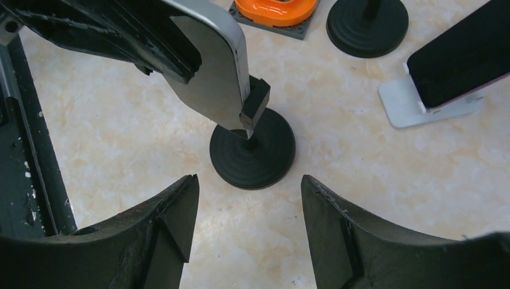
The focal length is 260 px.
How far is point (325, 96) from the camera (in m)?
0.36
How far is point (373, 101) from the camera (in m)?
0.35
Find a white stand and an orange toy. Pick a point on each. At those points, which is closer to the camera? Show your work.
White stand: at (408, 114), depth: about 33.1 cm
Orange toy: at (271, 13), depth: about 37.8 cm
Comparison: 33.1 < 37.8
Answer: white stand
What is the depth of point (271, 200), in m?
0.33
